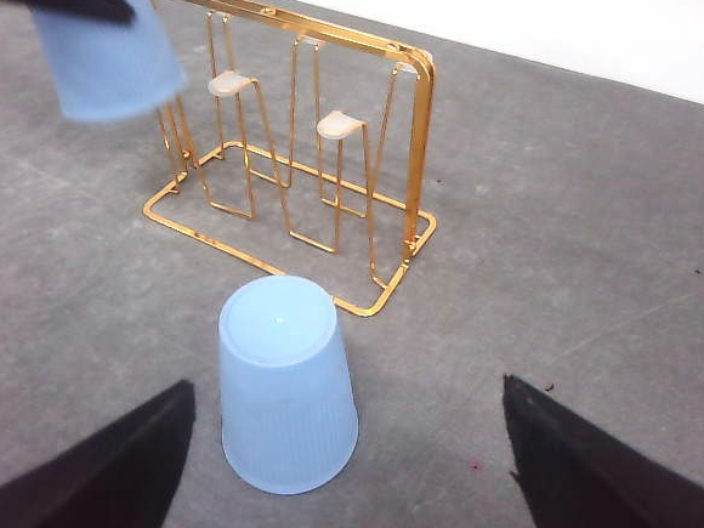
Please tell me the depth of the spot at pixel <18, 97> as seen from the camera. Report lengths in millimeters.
594 mm

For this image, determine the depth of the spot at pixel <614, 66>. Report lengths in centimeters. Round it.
64 cm

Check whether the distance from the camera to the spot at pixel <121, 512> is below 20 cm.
yes

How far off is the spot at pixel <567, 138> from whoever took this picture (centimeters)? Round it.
56 cm

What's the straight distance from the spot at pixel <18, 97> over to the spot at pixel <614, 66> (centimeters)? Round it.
67 cm

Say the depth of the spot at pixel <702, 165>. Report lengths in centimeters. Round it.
54 cm

